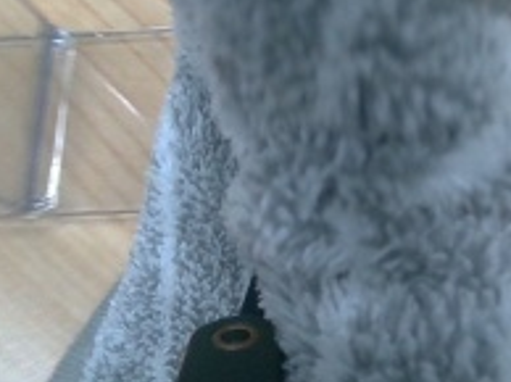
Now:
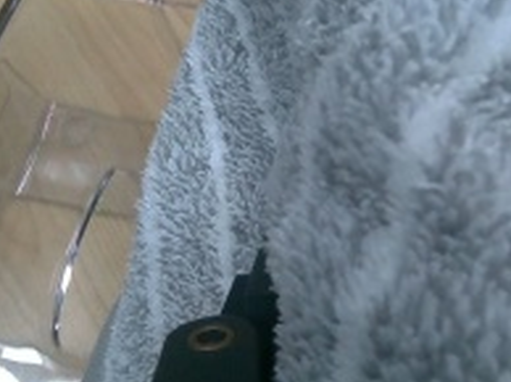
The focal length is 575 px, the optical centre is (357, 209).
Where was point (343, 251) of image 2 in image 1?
moved
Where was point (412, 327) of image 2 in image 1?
moved
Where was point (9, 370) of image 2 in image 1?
out of view
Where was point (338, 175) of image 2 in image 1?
moved
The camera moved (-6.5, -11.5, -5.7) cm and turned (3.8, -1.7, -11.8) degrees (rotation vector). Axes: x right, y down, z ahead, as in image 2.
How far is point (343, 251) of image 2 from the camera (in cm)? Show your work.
In image 1: it moved, so can't triangulate
Depth by eye ~ 6.8 cm
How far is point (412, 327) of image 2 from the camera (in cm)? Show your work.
In image 1: it moved, so can't triangulate
Depth by eye ~ 6.2 cm
